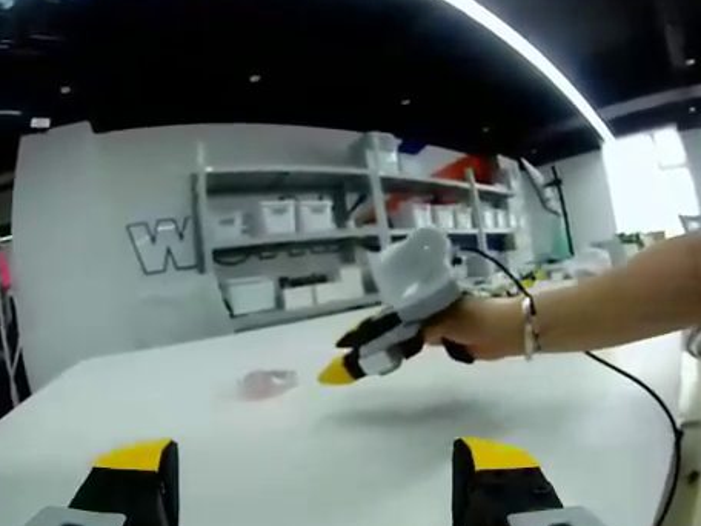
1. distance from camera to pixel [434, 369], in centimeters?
around 46.6 cm
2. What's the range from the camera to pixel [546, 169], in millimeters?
around 5004 mm
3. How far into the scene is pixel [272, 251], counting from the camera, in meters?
around 2.992 m
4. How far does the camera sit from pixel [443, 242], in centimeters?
around 28.4 cm
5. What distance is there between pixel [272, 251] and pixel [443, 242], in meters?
around 2.826 m
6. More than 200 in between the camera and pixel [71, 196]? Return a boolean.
false
